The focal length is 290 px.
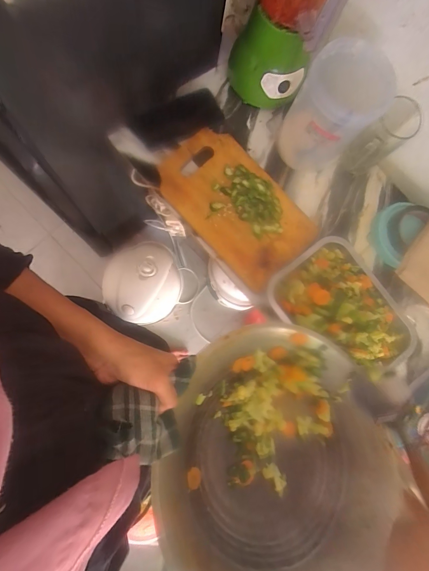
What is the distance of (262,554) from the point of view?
1.291 feet

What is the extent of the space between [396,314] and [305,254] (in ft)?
0.644

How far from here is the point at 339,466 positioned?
46.7 cm

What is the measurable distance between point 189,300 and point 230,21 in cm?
89.8

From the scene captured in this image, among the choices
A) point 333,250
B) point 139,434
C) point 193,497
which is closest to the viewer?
point 139,434

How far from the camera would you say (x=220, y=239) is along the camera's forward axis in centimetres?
52.1

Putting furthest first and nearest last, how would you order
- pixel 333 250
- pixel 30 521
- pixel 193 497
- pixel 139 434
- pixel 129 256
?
pixel 129 256
pixel 333 250
pixel 193 497
pixel 139 434
pixel 30 521

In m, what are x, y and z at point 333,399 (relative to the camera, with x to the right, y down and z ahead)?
(0.197, 0.190, 0.489)

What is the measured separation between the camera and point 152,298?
38.18 inches

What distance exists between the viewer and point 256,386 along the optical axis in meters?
0.466

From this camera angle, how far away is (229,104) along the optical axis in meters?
0.574

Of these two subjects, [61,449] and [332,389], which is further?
[332,389]

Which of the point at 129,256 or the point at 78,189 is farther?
the point at 129,256

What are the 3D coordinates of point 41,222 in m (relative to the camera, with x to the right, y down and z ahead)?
(-0.728, -0.268, 1.238)

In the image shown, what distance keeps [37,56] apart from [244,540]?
2.694ft

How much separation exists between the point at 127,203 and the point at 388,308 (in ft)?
2.631

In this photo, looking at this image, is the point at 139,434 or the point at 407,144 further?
the point at 407,144

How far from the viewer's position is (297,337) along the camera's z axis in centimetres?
46.5

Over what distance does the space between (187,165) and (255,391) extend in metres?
0.411

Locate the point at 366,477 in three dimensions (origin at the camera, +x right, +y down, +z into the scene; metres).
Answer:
(0.232, 0.295, 0.450)

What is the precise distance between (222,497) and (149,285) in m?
0.666

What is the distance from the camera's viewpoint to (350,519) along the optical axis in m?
0.425

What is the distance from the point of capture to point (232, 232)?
524 millimetres
